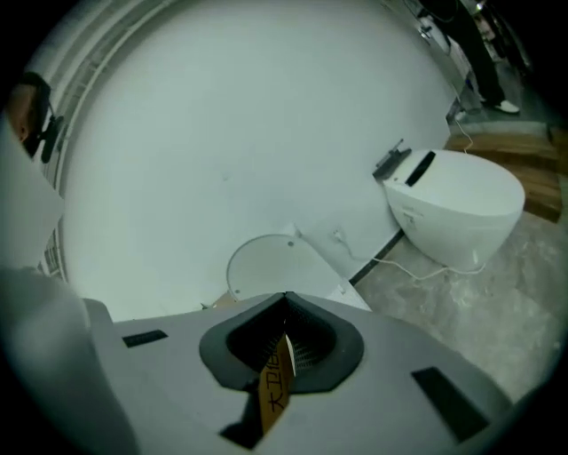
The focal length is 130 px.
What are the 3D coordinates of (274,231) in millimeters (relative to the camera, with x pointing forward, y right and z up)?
(643, -51, -20)

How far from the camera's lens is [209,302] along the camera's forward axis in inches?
28.33

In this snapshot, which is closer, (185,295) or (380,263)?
(185,295)

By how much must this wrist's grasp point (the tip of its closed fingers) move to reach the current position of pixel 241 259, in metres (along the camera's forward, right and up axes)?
(0.321, -0.137, -0.055)

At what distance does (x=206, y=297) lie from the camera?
2.311 ft

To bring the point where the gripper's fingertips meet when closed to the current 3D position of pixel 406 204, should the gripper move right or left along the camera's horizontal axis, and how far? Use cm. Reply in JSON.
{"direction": "right", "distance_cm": 54.0}

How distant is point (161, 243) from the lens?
57.1 cm

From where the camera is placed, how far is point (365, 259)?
2.578ft

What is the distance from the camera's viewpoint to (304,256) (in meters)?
0.439

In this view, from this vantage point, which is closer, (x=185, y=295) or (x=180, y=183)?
(x=180, y=183)

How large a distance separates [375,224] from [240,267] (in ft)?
2.536

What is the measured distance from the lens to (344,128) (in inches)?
21.17

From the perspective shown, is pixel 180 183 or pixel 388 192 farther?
pixel 388 192

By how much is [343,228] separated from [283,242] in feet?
1.377

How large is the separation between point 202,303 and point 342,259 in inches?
36.24

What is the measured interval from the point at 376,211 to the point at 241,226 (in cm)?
75.0

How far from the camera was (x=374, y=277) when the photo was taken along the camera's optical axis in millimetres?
779

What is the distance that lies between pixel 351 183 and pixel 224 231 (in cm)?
66.8

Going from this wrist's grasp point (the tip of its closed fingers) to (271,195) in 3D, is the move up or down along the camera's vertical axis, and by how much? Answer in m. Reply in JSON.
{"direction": "up", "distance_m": 0.198}

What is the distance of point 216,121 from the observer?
0.459m

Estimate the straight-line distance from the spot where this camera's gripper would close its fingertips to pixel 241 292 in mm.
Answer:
427

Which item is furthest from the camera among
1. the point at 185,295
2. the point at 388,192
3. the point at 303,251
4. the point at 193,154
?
the point at 185,295

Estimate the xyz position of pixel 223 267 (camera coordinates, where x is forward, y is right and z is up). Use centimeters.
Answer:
(66.0, -32.9, -21.6)

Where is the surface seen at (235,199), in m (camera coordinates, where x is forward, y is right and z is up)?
(0.574, -0.222, 0.125)

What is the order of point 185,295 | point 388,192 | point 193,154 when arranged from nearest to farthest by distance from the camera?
point 193,154 → point 388,192 → point 185,295

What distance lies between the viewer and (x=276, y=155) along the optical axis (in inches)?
21.40

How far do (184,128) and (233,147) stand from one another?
268 millimetres
